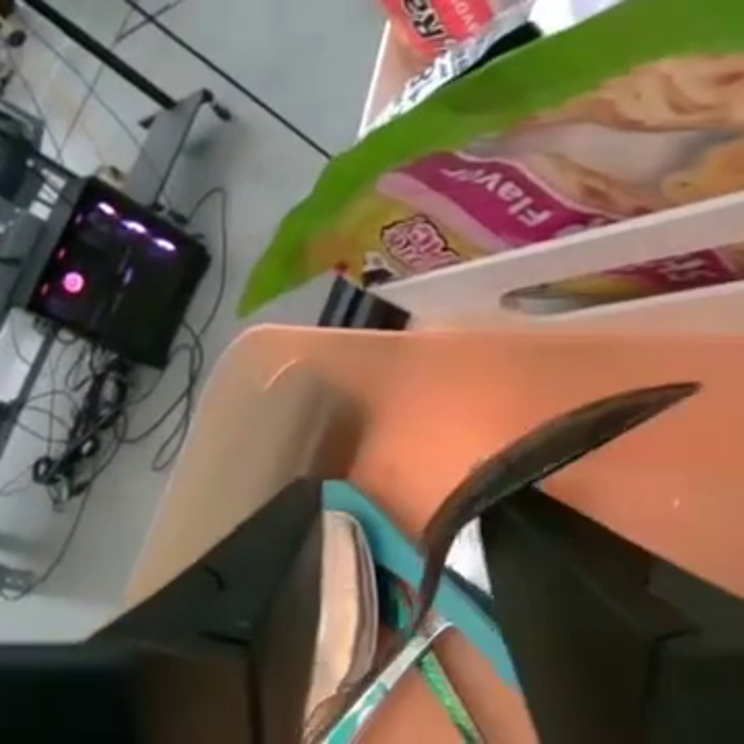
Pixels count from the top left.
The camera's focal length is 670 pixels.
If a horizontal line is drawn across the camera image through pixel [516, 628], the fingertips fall above it.
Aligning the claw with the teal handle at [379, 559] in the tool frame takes 0.4 cm right and 7.0 cm down.
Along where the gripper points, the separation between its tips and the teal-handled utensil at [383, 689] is 6.0 cm.
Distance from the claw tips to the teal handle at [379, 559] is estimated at 10.9 cm.
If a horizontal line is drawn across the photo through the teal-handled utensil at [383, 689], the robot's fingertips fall above it.
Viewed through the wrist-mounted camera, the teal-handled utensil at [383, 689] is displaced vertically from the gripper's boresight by 10.1 cm down.
